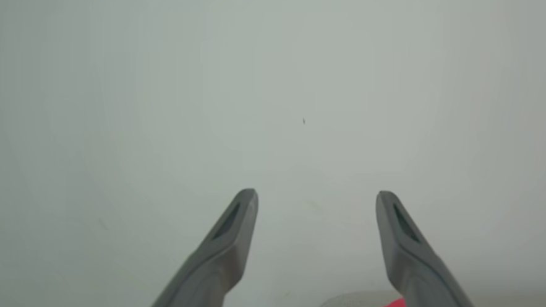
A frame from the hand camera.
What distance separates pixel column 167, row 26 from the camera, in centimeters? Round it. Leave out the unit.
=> 53
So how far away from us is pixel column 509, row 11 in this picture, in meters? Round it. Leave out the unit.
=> 0.40
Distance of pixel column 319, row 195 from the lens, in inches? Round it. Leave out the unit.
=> 21
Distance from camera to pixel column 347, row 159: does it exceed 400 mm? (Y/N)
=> Y
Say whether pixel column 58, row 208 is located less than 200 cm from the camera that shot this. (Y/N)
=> Y
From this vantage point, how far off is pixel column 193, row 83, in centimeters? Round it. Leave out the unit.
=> 55
